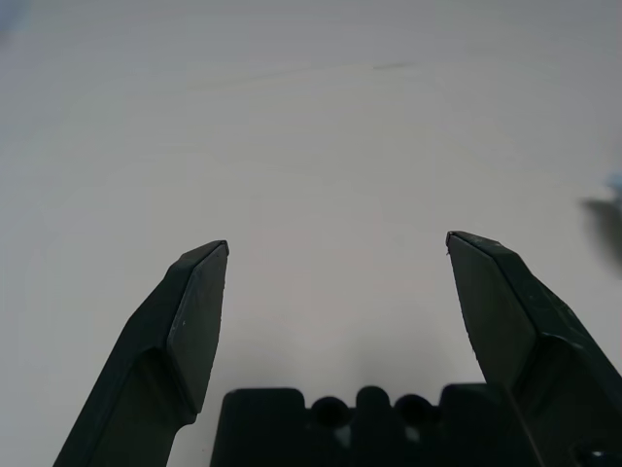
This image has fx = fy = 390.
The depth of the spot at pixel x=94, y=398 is 2.7 in.
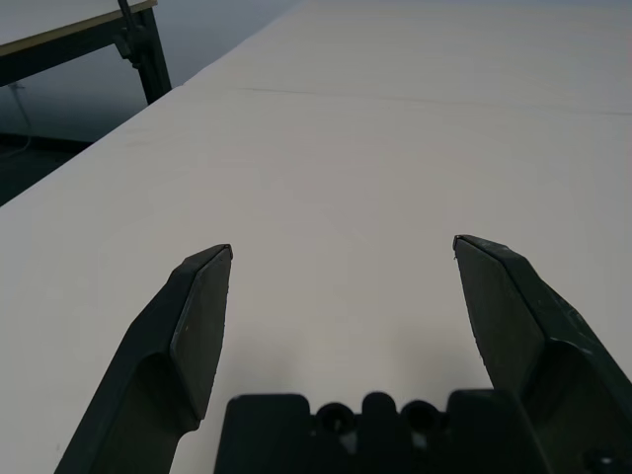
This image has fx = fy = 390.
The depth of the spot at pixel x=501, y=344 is 3.6 in.
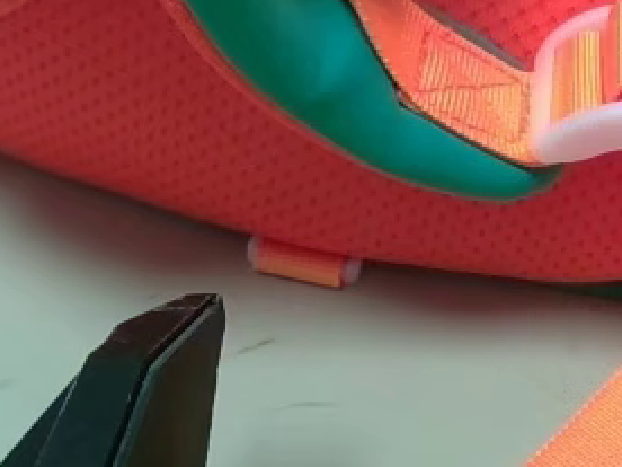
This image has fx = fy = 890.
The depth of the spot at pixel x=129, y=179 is 7.9 in.
